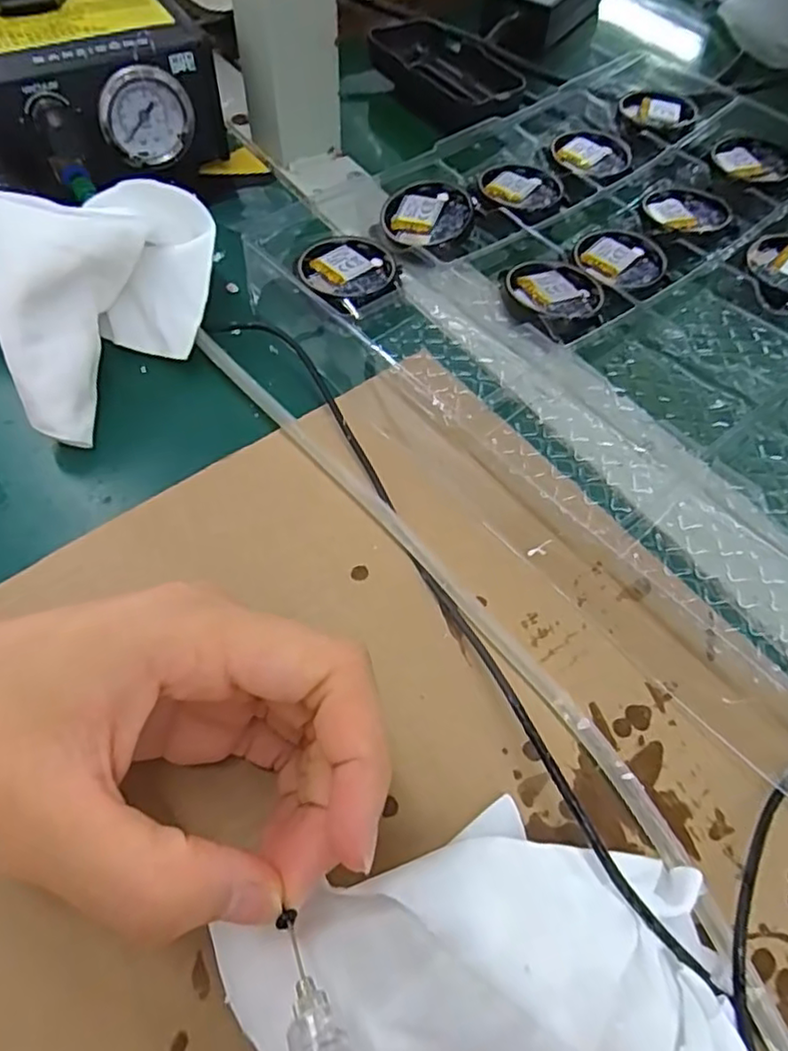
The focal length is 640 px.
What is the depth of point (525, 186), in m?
0.34
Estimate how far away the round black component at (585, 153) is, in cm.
36.2
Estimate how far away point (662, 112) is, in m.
0.37
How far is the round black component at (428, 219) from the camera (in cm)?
31.5
